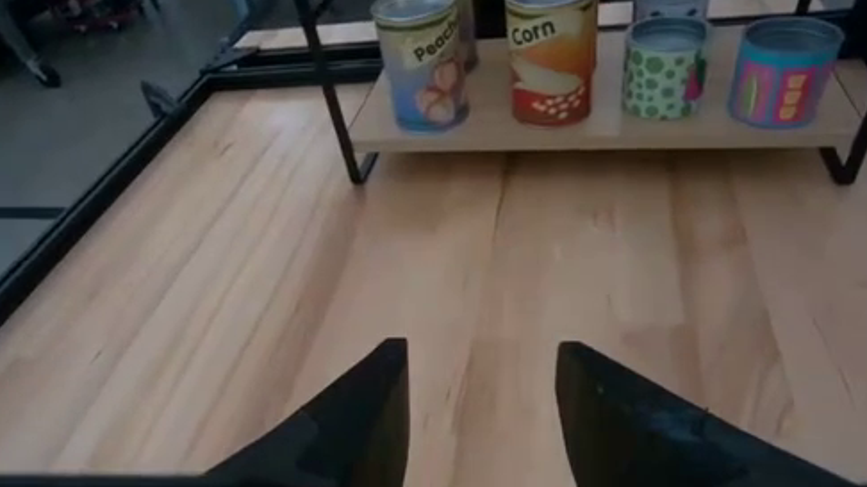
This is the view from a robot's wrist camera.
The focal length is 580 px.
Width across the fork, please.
This photo doesn't show any fork.

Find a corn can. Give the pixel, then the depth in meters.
(553, 49), 0.431 metres

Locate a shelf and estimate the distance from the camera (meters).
(598, 125), 0.472 metres

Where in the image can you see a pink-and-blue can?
(789, 70)

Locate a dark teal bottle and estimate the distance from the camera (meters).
I don't see the dark teal bottle anywhere in the frame.

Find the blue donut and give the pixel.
This image doesn't seem to have a blue donut in it.

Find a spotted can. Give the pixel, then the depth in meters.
(664, 68), 0.436 metres

